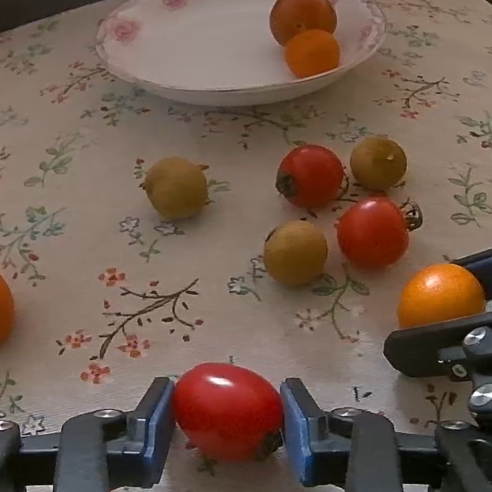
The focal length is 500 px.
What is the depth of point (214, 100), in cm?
24.2
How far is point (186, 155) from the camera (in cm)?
25.2
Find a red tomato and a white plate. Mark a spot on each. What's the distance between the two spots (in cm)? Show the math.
Red tomato: at (227, 411), depth: about 13.3 cm
White plate: at (166, 54), depth: about 30.3 cm
Difference across the image: about 18.8 cm
Depth difference = 30.3 - 13.3 = 17.0 cm
Straight-line distance = sqrt(difference across the image^2 + depth difference^2) = sqrt(18.8^2 + 17.0^2) = 25.3 cm
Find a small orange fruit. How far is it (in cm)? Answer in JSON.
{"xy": [440, 295], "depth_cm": 15.9}
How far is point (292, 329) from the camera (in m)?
0.188
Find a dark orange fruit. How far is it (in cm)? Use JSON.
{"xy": [302, 16], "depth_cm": 26.8}
